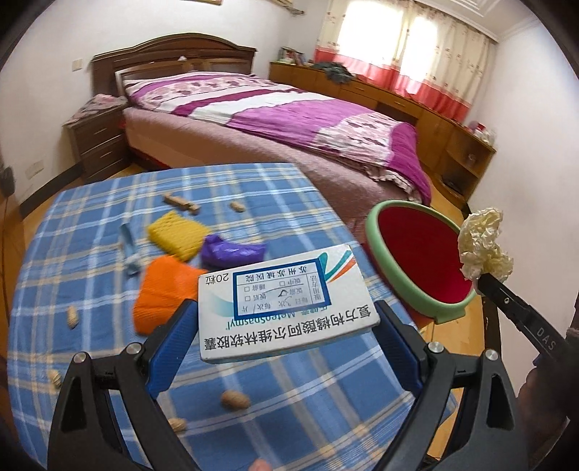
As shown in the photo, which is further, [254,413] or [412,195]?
[412,195]

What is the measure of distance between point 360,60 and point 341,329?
3.631 metres

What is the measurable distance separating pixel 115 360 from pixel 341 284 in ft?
0.354

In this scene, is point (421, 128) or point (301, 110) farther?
point (421, 128)

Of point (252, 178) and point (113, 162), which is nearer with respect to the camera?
point (252, 178)

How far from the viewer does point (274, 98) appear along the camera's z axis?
1395mm

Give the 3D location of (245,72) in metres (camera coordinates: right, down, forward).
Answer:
(-0.529, -2.142, 2.236)

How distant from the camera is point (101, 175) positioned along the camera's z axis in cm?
116.7

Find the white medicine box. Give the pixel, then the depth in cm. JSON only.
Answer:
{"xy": [286, 301], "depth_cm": 10.5}

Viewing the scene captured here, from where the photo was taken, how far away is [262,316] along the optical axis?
0.100 meters

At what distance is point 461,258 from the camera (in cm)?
15.2

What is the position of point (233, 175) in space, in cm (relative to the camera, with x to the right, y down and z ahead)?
(-10.3, -12.4, 41.2)

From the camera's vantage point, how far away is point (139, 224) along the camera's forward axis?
0.279 metres

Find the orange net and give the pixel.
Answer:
(163, 294)

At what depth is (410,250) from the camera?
0.461 metres

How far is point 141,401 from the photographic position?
4.1 cm

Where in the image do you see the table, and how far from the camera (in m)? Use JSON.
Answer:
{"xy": [308, 399], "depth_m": 0.168}

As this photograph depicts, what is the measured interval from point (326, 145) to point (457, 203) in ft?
6.648

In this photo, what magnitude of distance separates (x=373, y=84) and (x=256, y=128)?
273.2 centimetres

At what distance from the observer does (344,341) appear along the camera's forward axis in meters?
0.217
